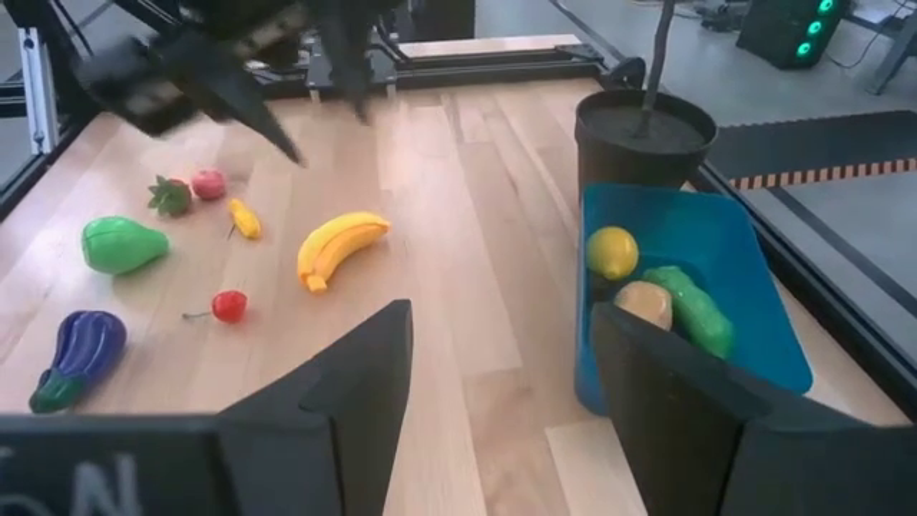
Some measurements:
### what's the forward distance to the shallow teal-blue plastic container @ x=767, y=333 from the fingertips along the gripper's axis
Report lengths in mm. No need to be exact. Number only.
167

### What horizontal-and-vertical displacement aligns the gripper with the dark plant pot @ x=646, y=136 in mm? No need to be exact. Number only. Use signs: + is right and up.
[158, 9]

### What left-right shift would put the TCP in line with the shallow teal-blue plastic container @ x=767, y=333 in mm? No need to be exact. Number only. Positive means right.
191

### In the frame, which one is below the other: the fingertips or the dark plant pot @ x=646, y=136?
the fingertips

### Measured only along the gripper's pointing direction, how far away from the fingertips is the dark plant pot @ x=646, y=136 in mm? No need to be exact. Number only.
327

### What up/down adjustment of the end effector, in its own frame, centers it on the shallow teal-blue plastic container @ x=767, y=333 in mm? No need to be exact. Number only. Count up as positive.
-97

